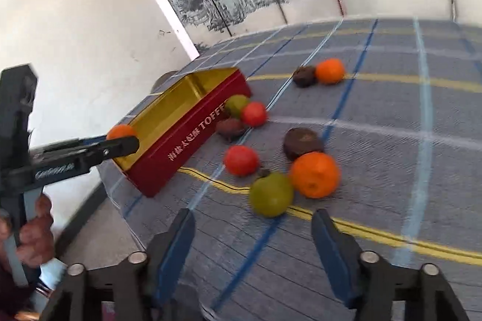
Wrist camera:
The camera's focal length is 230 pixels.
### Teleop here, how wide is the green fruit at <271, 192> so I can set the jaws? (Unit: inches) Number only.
1.3

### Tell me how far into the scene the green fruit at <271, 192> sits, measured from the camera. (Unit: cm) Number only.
16.8

